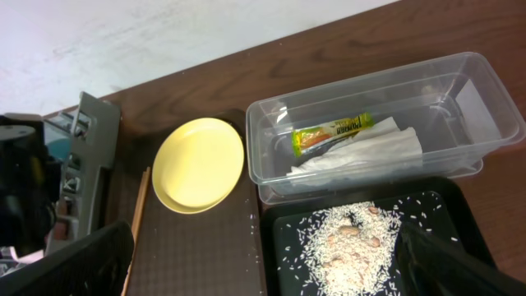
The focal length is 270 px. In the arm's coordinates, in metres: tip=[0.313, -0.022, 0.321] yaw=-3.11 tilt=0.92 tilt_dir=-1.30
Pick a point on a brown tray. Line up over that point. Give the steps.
Brown tray: pixel (198, 259)
Where the gripper would land: (331, 269)
Error right in the image: about -0.210 m
Error up in the image: about 0.016 m
Image right, in the arm's axes = (cos(yaw), sin(yaw)) = (cos(-3.11), sin(-3.11)) = (-1.000, -0.032)
Image up, in the arm's axes = (-sin(yaw), cos(yaw)) = (0.032, -1.000)
Move = error right * image right + error up * image up = -0.210 * (-1.000, -0.032) + 0.016 * (0.032, -1.000) = (0.211, -0.009) m
New position = tip + move = (0.313, -0.022) + (0.211, -0.009) = (0.524, -0.031) m
Distance to move = sqrt(0.211^2 + (-0.009)^2) = 0.211 m
Lined up to begin with (within 0.02 m)? 0.211 >= 0.02, so no
